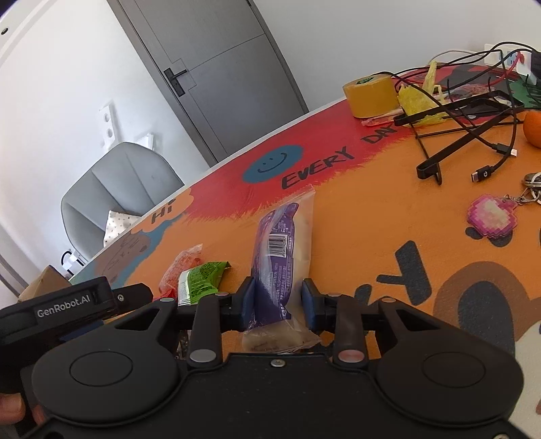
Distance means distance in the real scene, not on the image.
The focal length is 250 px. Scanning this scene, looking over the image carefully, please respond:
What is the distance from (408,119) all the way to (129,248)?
18.58 inches

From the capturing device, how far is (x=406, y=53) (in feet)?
1.913

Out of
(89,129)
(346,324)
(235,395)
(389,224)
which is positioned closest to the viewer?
(235,395)

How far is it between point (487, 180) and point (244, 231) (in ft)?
0.801

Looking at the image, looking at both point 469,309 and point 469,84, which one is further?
point 469,84

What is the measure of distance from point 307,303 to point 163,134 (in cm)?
186.5

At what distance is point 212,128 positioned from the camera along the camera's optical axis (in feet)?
5.619

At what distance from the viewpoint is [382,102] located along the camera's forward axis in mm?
312

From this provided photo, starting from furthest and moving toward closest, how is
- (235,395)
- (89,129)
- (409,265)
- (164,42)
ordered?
1. (89,129)
2. (164,42)
3. (409,265)
4. (235,395)

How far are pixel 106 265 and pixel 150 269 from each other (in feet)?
0.573

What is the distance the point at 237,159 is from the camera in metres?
0.442

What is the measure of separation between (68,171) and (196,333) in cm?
222.5

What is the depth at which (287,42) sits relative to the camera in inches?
52.04

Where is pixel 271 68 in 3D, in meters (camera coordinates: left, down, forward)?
(0.051, -1.126, 1.593)

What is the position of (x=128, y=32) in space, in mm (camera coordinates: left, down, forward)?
(1033, -1322, 1135)

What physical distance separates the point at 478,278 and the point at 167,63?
190.5 centimetres

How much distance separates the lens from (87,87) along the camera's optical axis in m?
1.235

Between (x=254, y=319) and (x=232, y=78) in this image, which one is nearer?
(x=254, y=319)

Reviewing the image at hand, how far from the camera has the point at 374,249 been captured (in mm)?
176

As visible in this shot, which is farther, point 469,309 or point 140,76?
point 140,76

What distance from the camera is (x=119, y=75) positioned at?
4.227 ft

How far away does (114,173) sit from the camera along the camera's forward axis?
0.796 metres

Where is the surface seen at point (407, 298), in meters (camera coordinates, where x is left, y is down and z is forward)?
(-0.080, 0.047, 0.136)
